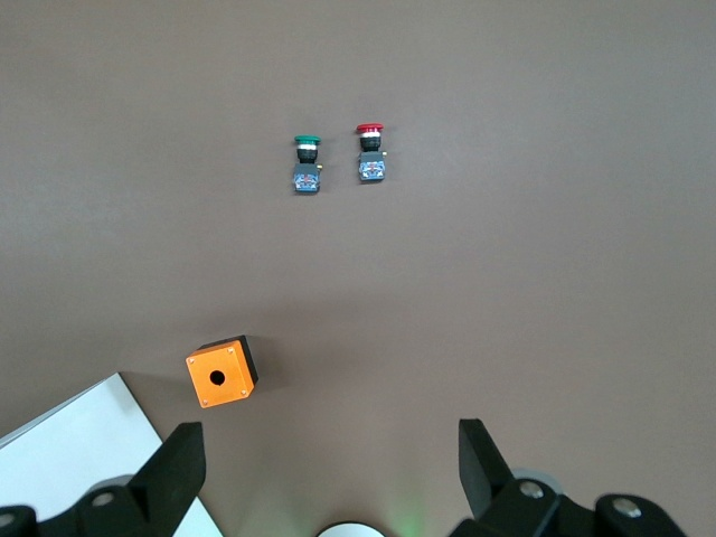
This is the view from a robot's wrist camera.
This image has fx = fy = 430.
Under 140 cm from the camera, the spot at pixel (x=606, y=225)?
Yes.
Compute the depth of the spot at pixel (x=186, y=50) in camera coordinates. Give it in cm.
61.9 cm.
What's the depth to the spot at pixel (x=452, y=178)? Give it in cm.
64.1 cm.
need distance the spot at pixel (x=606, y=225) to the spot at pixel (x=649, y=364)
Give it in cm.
23.3 cm.
